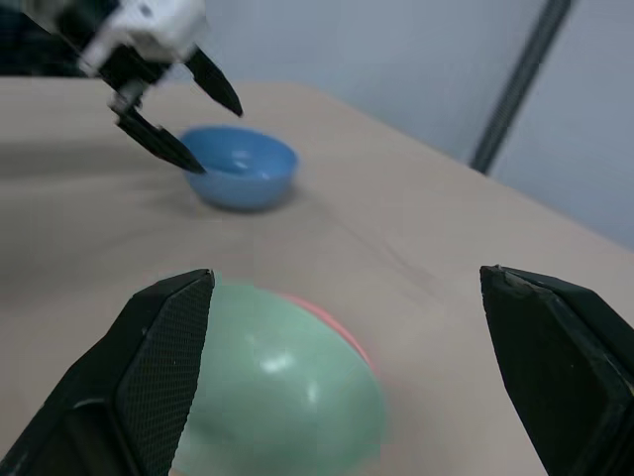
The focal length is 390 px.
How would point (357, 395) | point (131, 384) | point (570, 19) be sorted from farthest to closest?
point (570, 19)
point (357, 395)
point (131, 384)

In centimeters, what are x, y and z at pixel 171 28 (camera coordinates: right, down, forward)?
(-8.7, -13.0, 24.0)

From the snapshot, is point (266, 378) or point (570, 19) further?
point (570, 19)

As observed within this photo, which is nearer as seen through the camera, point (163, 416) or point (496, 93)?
point (163, 416)

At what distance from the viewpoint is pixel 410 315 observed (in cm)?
33.9

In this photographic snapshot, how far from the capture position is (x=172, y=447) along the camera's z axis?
0.074 meters

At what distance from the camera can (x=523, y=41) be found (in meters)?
0.793

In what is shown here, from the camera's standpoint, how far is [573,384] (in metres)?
0.063

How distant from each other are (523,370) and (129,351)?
74 millimetres

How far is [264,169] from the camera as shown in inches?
18.22

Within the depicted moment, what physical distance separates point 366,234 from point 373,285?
0.084 m

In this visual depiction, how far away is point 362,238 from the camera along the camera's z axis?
1.405ft

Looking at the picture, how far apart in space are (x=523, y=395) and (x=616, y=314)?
0.024m

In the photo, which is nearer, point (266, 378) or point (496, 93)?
point (266, 378)

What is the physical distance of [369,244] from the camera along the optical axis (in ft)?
1.385

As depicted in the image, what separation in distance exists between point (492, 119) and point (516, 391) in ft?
2.904

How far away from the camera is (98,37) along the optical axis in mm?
266

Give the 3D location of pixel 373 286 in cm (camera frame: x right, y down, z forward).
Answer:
(5.8, 4.5, 36.5)

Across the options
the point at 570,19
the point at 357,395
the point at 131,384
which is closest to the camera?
the point at 131,384

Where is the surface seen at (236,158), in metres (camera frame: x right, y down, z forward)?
(-0.088, -0.092, 0.454)

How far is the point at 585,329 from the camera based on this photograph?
6.4 centimetres

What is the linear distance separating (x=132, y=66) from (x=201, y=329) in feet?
0.841

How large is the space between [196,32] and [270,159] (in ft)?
0.710
